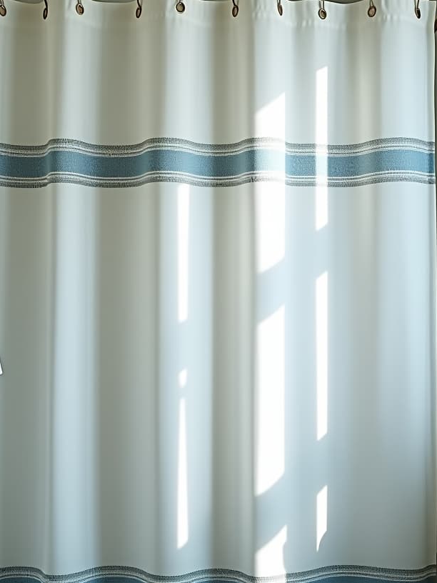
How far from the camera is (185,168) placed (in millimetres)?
2008

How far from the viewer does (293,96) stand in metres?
2.06

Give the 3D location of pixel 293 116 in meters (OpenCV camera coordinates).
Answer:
(0.21, -0.50, 2.06)

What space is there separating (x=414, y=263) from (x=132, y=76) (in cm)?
96

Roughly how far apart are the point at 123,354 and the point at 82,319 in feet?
0.51

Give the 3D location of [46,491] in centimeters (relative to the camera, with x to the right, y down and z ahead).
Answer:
(-48, 56, 195)

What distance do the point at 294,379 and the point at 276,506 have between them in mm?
359

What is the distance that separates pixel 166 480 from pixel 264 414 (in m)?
0.33

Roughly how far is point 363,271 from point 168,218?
577mm

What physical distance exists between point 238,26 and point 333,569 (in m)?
1.57

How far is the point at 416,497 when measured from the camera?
2.02 metres

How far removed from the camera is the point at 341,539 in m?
2.03

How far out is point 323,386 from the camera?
2026 mm

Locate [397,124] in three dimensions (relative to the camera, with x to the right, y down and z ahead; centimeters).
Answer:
(50, -47, 204)

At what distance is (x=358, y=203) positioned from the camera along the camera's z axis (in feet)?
6.78

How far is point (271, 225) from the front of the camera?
1.99 metres

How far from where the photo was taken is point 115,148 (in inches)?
80.6

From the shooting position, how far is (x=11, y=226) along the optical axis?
2.03 meters
